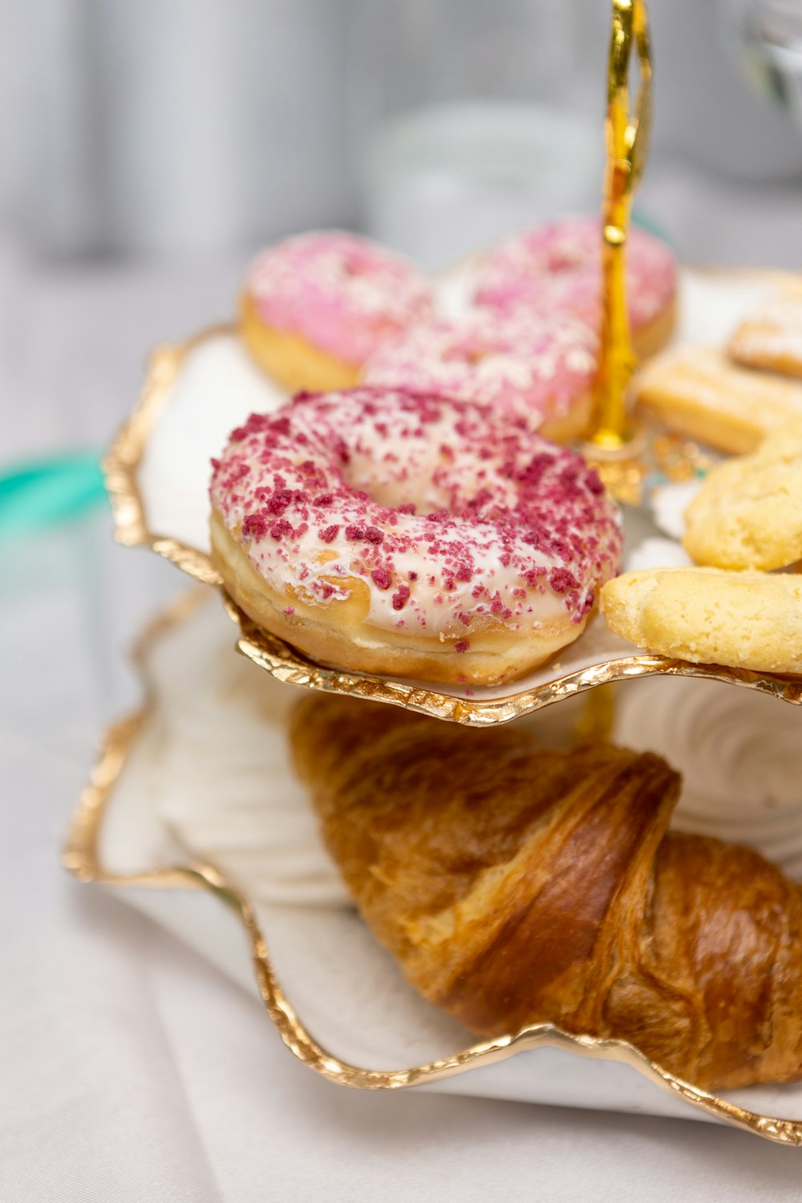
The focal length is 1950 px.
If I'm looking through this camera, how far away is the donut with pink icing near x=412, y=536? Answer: about 39 cm
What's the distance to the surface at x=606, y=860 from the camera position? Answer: about 42 cm
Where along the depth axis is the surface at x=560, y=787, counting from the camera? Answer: about 43 cm
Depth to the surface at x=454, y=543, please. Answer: about 39 cm
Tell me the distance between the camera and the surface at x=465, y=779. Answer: about 45 cm
